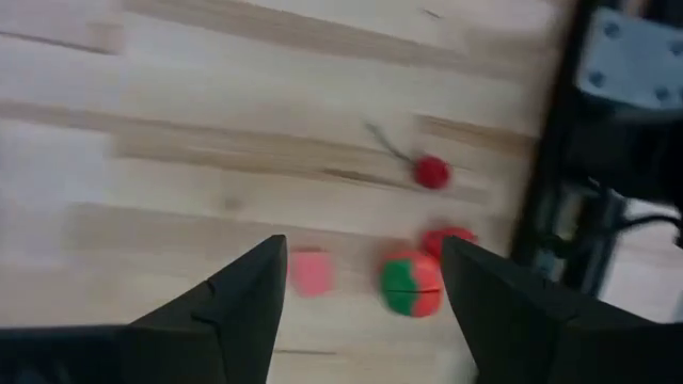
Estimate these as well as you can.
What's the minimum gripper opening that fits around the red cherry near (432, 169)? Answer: 0.024 m
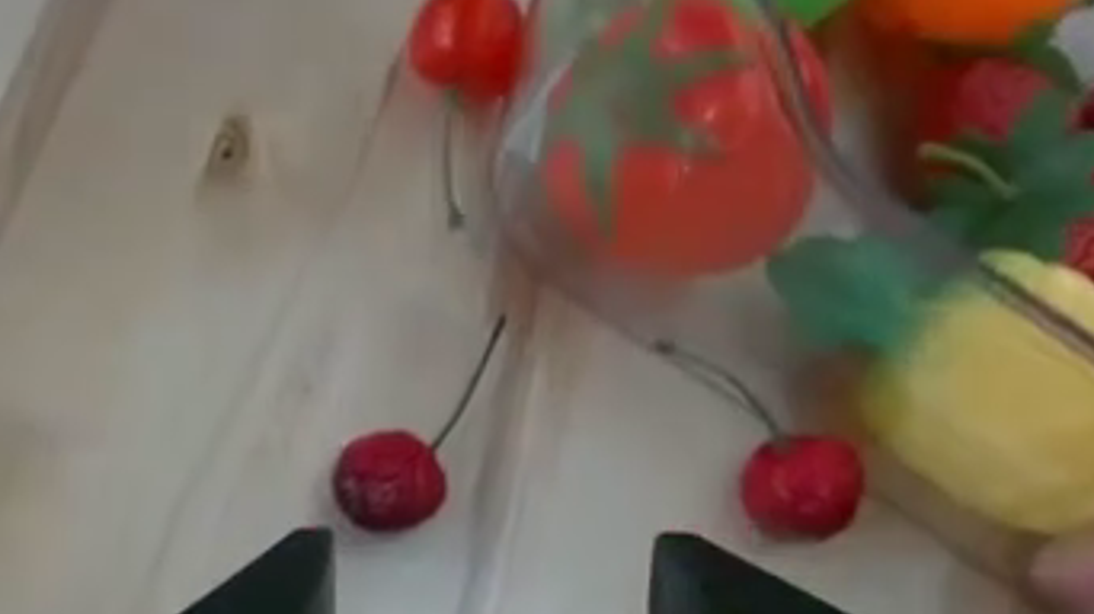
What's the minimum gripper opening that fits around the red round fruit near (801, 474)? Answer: 0.023 m
